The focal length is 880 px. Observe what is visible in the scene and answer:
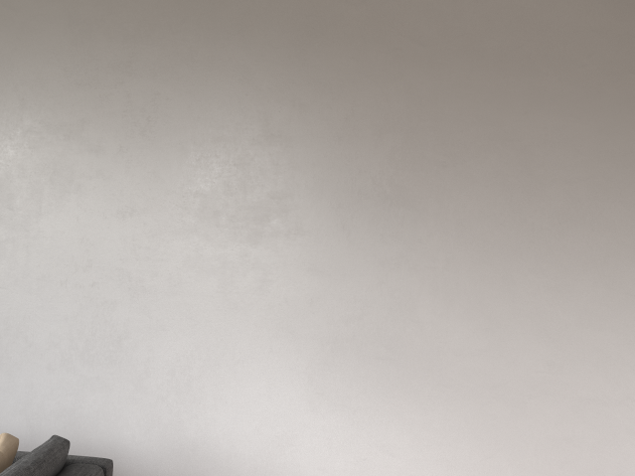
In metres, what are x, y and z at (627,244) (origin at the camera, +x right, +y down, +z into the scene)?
(1.92, 0.04, 5.57)

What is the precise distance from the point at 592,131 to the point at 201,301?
104 inches

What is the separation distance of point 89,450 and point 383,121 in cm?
271

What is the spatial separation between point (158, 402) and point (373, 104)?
2.27m

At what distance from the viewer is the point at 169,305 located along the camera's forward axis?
17.6 feet

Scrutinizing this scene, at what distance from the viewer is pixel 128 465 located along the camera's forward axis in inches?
209

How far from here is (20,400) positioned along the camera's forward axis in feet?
17.4

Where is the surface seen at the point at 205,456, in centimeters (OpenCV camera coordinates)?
(-69, 134, 534)

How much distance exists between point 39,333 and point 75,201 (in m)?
0.84

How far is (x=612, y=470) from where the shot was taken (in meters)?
5.49

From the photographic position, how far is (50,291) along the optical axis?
534 cm

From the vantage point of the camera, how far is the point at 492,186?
5534mm

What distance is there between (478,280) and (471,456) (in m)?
1.08

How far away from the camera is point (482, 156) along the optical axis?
5540 millimetres

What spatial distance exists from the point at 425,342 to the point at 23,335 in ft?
8.11

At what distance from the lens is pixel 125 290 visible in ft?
17.6

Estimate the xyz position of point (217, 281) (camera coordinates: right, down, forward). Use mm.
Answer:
(-619, 269, 5399)

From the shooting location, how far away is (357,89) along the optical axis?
5516 mm
